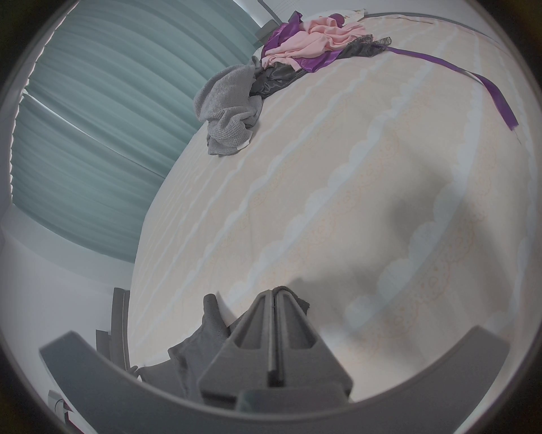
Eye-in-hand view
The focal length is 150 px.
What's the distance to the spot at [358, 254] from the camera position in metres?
Somewhere near 0.084 m.
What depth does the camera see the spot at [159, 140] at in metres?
Close to 1.069 m.
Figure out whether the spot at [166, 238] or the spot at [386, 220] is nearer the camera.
The spot at [386, 220] is closer.
